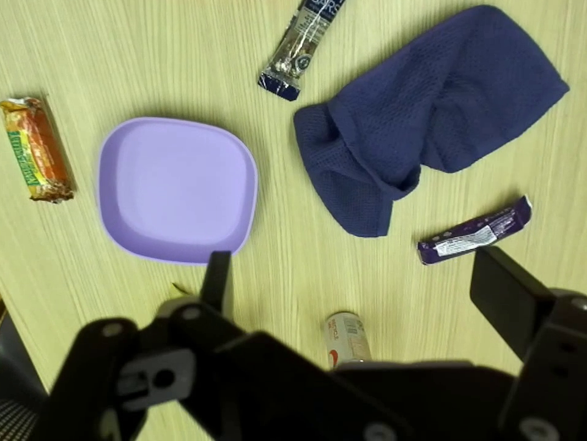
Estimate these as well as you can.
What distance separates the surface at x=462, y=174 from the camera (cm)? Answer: roughly 56.0 cm
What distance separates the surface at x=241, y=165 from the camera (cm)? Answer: roughly 53.1 cm
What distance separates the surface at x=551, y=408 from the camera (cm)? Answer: roughly 7.6 cm
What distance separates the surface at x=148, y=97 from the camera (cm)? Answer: roughly 49.1 cm
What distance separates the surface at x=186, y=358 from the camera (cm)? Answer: roughly 10.5 cm
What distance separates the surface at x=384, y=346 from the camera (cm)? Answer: roughly 68.2 cm
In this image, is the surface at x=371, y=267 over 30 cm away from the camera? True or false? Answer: true
